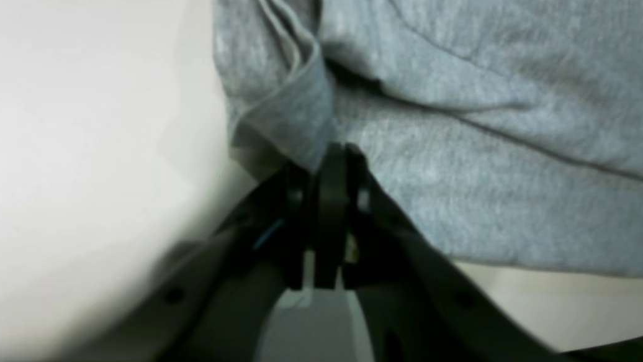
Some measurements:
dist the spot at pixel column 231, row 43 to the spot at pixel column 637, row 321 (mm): 334
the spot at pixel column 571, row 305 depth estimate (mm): 211
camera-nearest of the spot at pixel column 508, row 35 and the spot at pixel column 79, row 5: spot at pixel column 79, row 5
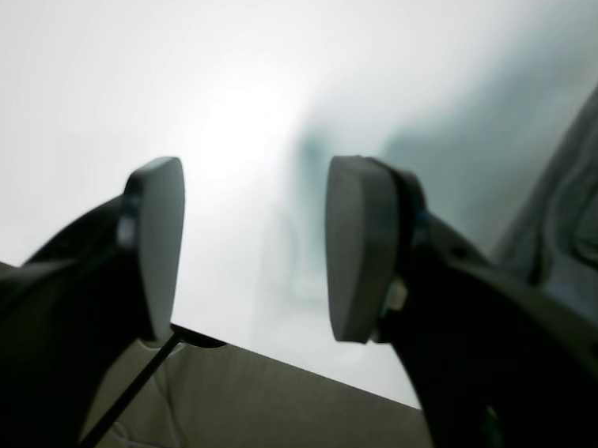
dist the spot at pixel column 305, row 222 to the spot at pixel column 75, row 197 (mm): 130
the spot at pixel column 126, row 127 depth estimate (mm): 218
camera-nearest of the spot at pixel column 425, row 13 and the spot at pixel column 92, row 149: spot at pixel column 425, row 13
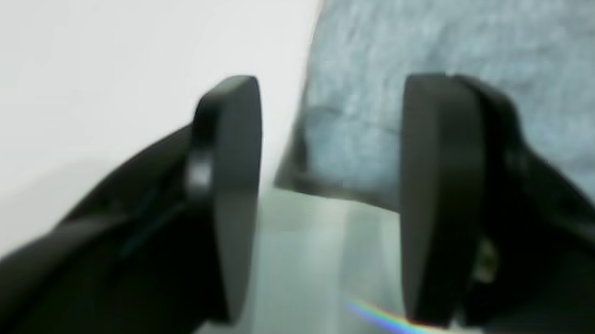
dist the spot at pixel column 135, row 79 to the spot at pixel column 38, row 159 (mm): 33
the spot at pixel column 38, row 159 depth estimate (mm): 162
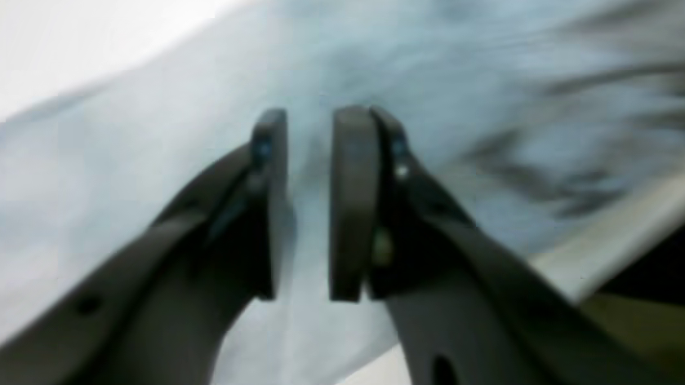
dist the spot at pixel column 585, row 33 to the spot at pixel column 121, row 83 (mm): 252
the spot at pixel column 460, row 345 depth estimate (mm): 73
